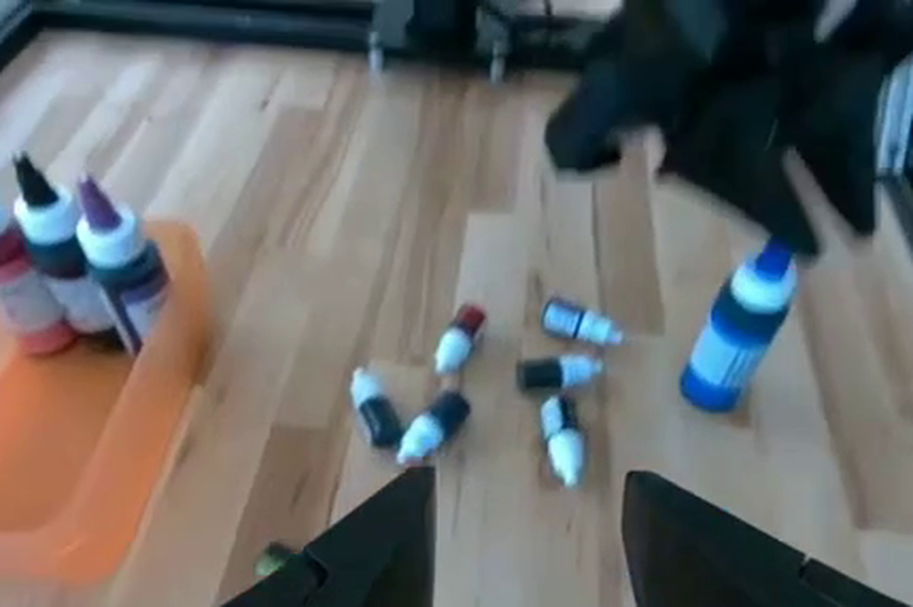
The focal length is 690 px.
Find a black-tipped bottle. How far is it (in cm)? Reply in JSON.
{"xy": [45, 206], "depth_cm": 32.5}
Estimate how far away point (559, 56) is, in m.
0.612
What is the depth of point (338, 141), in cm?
53.7
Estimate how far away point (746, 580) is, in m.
0.070
